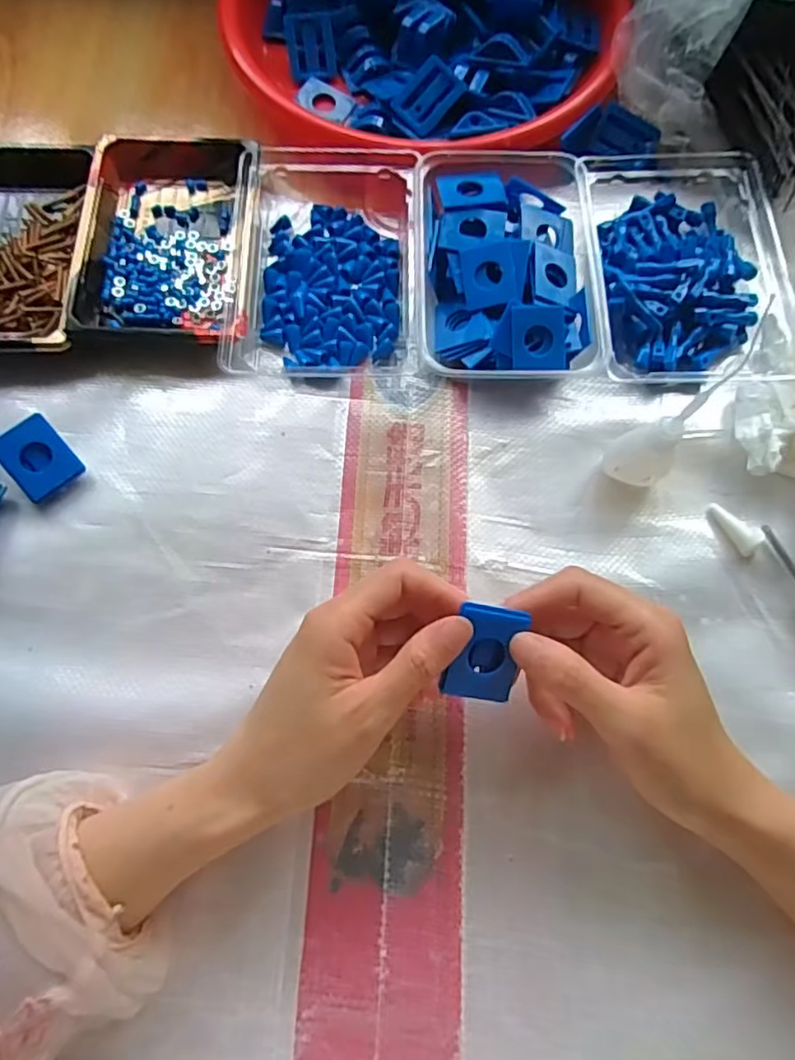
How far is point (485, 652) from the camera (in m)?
0.290
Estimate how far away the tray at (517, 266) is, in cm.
41.1
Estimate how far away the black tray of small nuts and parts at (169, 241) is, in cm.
42.2
